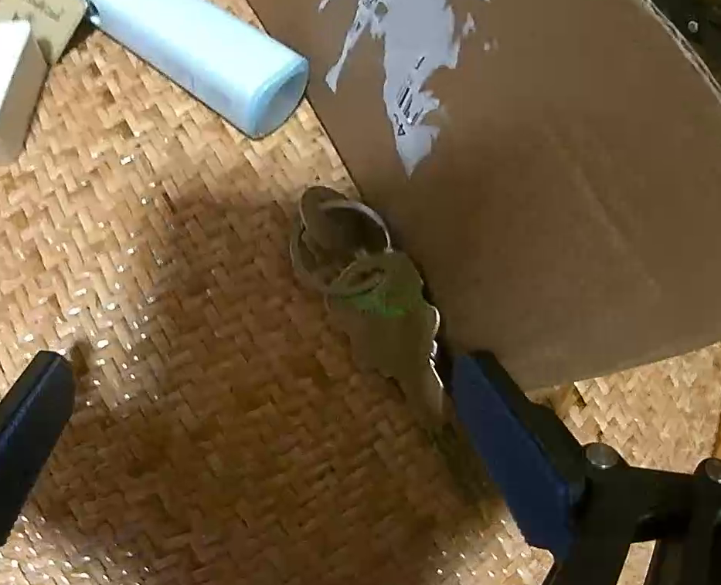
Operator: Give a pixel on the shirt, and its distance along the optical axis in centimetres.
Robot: Not found
Operator: Depth of the keys from the viewer, in centimetres? A rough figure will do.
Robot: 14 cm
